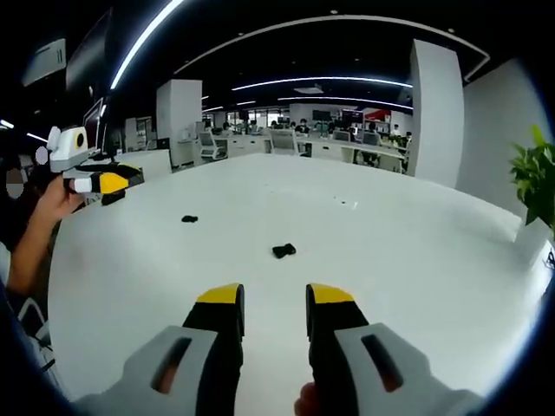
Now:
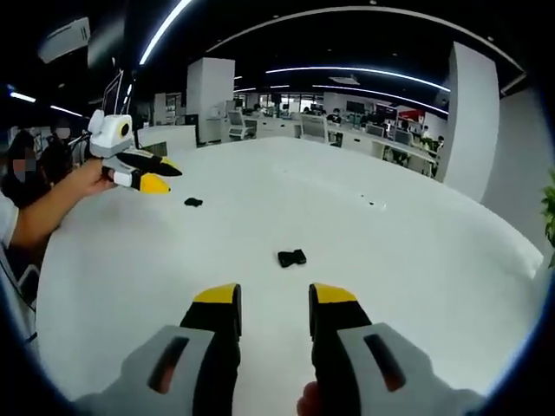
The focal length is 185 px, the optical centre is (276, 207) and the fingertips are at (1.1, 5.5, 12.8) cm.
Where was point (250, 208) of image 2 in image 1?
[240, 219]
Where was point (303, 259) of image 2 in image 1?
[293, 250]
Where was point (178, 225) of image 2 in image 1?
[176, 238]
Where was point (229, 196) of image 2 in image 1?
[219, 211]
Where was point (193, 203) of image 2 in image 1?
[190, 219]
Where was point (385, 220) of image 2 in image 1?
[361, 216]
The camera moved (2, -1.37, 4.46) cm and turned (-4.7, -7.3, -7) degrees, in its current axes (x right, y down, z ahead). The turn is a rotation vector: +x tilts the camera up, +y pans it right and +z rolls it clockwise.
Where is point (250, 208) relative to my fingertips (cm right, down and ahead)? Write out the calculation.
In image 1: (240, 219)
Lens distortion: small
Corrected for the turn = (240, 219) rotated by (4.7, 7.3, 7) degrees = (264, 201)
Disparity in x = 264 - 250 = 14 px
Pixels from centre = 264 - 276 = -12 px
Depth = (focal length * move right - pixels from centre * move ahead) / disparity = (185 * 2 - (-12) * 4.46) / 14 = (370 - (-53.52)) / 14 = 423.52 / 14 = 30.3 cm
Right of the camera = (x - centre x) * depth / focal length = (250 - 276) * 30.3 / 185 = -4.3 cm
Down from the camera = (y - centre y) * depth / focal length = (208 - 207) * 30.3 / 185 = 0.2 cm
Offset = (right, down, depth) - fingertips = (-4.3, 0.2, 30.3) - (1.1, 5.5, 12.8) = (-5.4, -5.3, 17.5) cm
Between the fingers? no
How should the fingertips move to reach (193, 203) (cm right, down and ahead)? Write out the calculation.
In image 1: (190, 219)
Lens distortion: too large to triangulate
Estimated depth: about 30.3 cm
Right of the camera: about -14.5 cm
Down from the camera: about -0.8 cm
Offset = (right, down, depth) - fingertips = (-14.5, -0.8, 30.3) - (1.1, 5.5, 12.8) = (-15.6, -6.3, 17.5) cm
Between the fingers? no
